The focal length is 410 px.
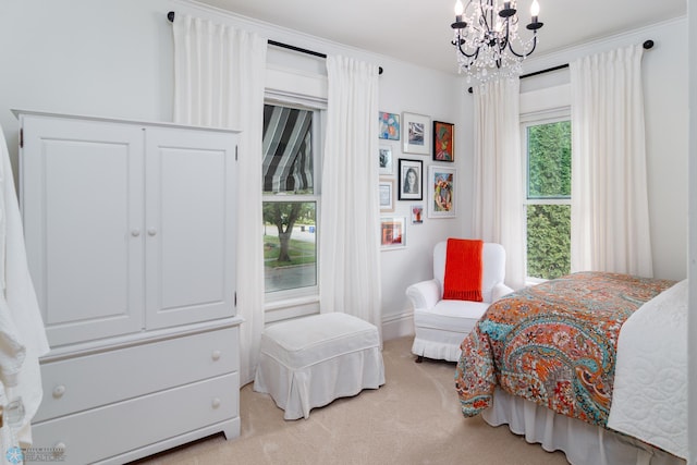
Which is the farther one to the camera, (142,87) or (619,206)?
(619,206)

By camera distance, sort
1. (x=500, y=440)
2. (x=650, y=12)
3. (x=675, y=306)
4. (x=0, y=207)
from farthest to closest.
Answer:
(x=650, y=12), (x=500, y=440), (x=675, y=306), (x=0, y=207)

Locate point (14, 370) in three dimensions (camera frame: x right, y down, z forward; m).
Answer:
(-0.86, 0.36, 1.07)

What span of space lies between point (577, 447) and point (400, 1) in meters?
2.79

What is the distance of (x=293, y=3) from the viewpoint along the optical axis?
2.79 meters

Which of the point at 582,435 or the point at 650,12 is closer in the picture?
the point at 582,435

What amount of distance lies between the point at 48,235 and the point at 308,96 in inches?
83.0

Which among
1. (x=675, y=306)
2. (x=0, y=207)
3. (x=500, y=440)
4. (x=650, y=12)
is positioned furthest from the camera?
(x=650, y=12)

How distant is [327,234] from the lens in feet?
11.1

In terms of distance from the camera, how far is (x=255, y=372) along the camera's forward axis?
9.84 feet

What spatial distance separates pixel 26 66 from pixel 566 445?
347 centimetres

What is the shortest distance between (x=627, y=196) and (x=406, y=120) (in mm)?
1948

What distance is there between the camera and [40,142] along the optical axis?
5.90 feet

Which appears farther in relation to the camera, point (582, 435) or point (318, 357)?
point (318, 357)

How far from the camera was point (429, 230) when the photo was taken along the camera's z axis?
14.0 feet

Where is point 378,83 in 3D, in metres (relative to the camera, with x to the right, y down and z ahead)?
(0.27, -1.34, 3.71)

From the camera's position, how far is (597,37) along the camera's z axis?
3.32 meters

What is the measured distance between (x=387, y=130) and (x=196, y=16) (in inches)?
71.7

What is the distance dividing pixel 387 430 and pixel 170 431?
116 cm

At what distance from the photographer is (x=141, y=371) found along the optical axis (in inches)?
80.5

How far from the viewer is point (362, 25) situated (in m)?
3.14

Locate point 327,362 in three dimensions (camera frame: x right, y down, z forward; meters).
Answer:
(-0.13, 0.82, 2.63)

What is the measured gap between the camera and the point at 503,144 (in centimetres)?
393
